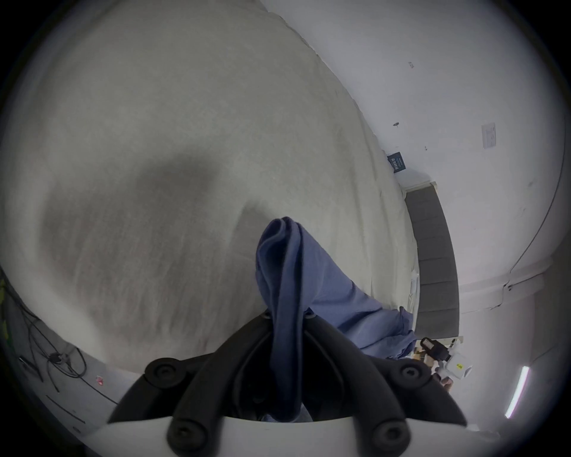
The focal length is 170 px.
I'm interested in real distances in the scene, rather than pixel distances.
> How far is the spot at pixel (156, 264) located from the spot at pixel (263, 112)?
The direct distance between the spot at pixel (156, 264) and the spot at pixel (263, 112) works out to 0.169m.
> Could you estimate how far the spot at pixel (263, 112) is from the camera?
The depth at the spot at pixel (263, 112) is 0.151m.
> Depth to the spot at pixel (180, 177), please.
The spot at pixel (180, 177) is at a depth of 0.091m.
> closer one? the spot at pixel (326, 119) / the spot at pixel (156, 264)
Looking at the spot at pixel (326, 119) and the spot at pixel (156, 264), the camera sits closer to the spot at pixel (156, 264).
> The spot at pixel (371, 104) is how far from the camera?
From where the picture was taken, the spot at pixel (371, 104) is about 0.782m away.
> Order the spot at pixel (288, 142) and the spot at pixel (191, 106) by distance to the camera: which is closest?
Comparing the spot at pixel (288, 142) and the spot at pixel (191, 106), the smaller distance from the camera belongs to the spot at pixel (191, 106).
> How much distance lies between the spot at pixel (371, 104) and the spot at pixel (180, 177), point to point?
Between the spot at pixel (371, 104) and the spot at pixel (180, 177), the distance is 1.185m.
